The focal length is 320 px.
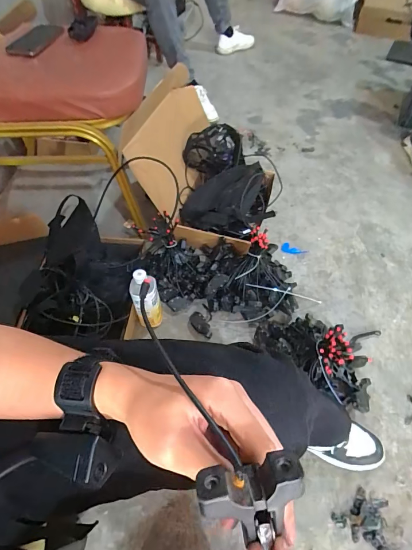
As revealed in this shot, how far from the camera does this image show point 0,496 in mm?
308

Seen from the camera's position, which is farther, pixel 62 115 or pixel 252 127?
pixel 252 127

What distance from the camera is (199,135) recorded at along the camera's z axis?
1015 millimetres

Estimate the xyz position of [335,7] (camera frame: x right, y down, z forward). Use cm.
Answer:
(83.8, -172.5, 208.0)

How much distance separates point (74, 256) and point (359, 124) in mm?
1413

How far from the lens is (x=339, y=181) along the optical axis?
1267 mm

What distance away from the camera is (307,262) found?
40.39 inches

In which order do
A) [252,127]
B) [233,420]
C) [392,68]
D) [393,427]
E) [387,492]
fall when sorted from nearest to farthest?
[233,420] → [387,492] → [393,427] → [252,127] → [392,68]

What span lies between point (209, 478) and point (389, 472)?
2.426ft

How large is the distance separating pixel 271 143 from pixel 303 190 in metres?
0.29

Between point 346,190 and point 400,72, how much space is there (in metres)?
1.03

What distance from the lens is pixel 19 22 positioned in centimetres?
98.5

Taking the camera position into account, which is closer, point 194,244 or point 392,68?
point 194,244

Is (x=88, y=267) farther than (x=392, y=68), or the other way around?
(x=392, y=68)

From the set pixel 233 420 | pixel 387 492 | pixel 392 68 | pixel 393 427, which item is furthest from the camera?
pixel 392 68

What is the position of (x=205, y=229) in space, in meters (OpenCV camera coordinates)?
(-0.003, -0.142, 1.000)

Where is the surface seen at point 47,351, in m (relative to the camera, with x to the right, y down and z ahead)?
(-0.147, 0.070, 0.297)

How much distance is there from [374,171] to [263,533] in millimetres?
1435

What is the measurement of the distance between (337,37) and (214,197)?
1555 mm

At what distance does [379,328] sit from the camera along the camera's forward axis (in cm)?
89.8

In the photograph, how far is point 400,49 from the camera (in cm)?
164.8

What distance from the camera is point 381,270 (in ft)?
3.32

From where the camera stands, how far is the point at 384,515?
64.4cm
